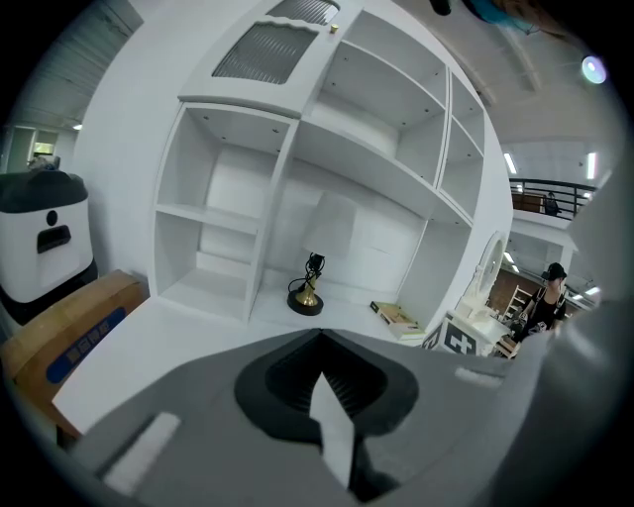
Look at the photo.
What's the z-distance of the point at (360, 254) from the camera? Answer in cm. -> Roughly 63.6 centimetres.
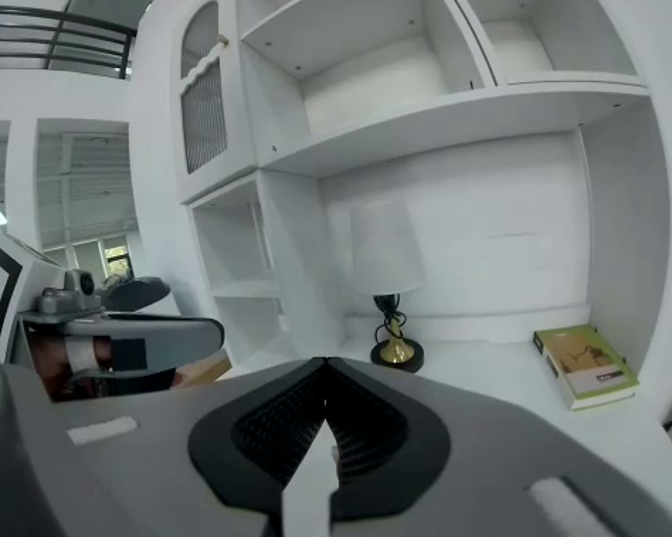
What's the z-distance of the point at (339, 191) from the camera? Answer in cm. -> Roughly 56.5 centimetres.
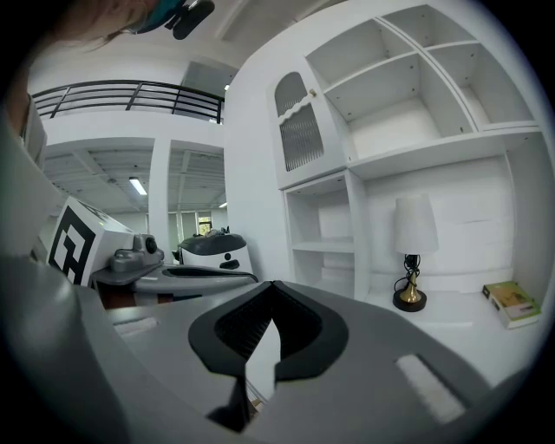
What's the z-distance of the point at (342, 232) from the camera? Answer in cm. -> Roughly 61.3 centimetres.
